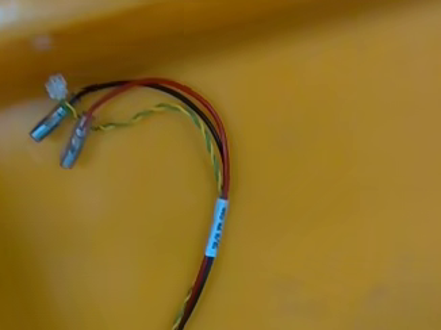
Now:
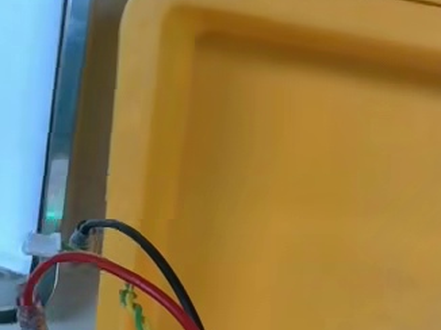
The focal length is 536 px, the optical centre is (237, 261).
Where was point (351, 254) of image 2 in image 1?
[226, 297]
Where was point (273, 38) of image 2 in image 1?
out of view
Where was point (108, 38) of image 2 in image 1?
out of view
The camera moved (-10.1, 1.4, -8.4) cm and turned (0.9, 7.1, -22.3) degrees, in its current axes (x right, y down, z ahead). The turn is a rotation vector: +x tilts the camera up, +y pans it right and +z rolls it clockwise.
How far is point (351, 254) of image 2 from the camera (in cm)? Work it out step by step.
In image 1: (226, 297)
Lens distortion: small
With the camera's turn undone = (226, 297) rotated by (-0.9, -7.1, 22.3) degrees = (146, 286)
Shift in x = 146 - 351 = -205 px
Pixels from centre = 146 - 237 = -91 px
Depth = (focal length * move right - pixels from centre * move ahead) / shift = (536 * (-10.1) - (-91) * (-8.4)) / (-205) = (-5413.6 - 764.4) / (-205) = -6178 / (-205) = 30.1 cm
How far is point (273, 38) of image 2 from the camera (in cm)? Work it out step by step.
In image 1: out of view, so can't triangulate
Depth ~ 24.5 cm
